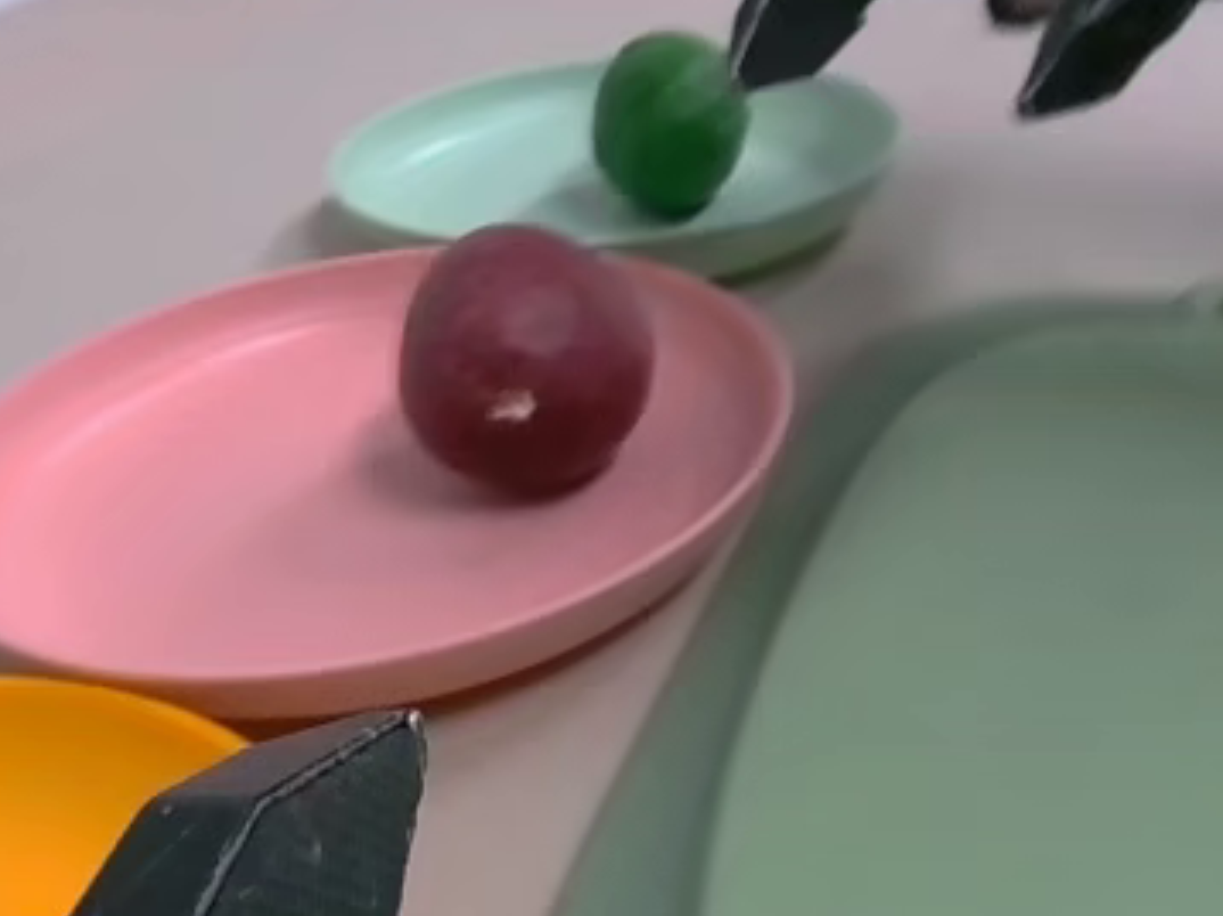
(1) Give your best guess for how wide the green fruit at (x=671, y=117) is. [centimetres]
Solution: roughly 5.0 centimetres
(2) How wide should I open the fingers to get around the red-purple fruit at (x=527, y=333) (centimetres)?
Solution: roughly 5.8 centimetres
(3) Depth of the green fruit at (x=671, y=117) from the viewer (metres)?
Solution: roughly 0.435 metres
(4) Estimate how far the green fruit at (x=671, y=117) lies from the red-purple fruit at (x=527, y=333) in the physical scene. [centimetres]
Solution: roughly 16.9 centimetres
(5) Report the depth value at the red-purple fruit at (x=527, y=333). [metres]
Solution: roughly 0.302 metres
